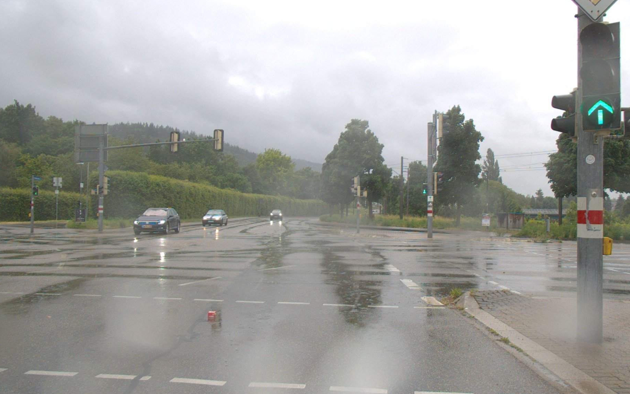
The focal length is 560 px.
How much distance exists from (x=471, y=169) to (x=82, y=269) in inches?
1404

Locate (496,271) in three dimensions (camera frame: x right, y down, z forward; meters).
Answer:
(4.49, 1.74, 13.68)

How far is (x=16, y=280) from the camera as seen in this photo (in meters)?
11.5

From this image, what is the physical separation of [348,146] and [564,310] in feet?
145

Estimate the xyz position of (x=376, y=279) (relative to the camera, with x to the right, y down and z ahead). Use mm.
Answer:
(1329, 1701, 12004)

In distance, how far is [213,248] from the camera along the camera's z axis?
20.4 metres

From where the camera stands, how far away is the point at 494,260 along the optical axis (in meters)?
16.7

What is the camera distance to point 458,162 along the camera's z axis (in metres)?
43.9

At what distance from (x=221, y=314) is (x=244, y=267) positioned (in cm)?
631

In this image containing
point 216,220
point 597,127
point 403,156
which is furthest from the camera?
point 403,156

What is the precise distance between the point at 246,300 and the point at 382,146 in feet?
149

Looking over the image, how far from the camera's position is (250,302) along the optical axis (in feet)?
29.3

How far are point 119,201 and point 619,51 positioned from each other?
149 feet

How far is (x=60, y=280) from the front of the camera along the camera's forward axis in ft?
36.9

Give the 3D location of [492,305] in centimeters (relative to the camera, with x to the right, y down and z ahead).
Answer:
(270, 158, 847)

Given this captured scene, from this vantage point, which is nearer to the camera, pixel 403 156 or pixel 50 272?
pixel 50 272

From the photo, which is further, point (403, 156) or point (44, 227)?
point (403, 156)

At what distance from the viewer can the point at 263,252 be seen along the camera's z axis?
18.3 m

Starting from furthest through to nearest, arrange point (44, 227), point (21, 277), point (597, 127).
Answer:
point (44, 227) > point (597, 127) > point (21, 277)

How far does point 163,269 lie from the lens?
13.4 m

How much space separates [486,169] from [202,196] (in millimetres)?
35318

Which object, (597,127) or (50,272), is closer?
(50,272)

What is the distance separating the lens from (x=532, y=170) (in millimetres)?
6540
